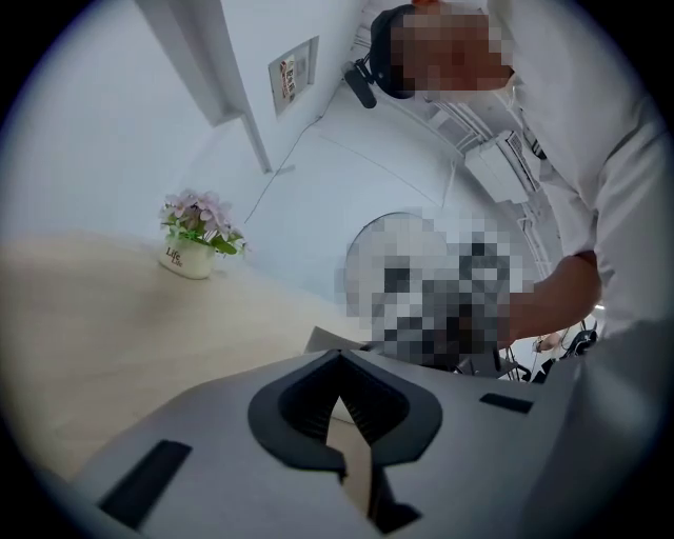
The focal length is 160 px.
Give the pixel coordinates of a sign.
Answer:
(292, 73)

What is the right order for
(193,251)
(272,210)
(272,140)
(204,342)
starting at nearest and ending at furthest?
(204,342), (193,251), (272,140), (272,210)

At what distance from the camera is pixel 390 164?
1.46 metres

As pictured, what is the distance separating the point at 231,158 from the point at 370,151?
4.347ft

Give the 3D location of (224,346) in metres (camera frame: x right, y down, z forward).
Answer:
(-0.127, 0.088, 0.146)

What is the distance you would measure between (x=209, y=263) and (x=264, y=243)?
3.712 ft

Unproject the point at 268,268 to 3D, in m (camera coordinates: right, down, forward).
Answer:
(-0.651, -0.002, 1.408)

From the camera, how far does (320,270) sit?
151.5 centimetres

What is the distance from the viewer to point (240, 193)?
98.6 cm

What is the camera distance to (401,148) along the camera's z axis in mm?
1449

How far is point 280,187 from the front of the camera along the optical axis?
4.315 feet

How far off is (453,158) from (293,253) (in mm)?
2320

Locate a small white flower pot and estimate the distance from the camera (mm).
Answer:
(190, 255), 267 mm

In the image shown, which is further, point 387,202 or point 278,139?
point 387,202

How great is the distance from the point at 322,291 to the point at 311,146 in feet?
4.71

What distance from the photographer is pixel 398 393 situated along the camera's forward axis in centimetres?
5.9

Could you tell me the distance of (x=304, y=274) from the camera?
1.49 metres

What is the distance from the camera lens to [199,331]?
0.470ft
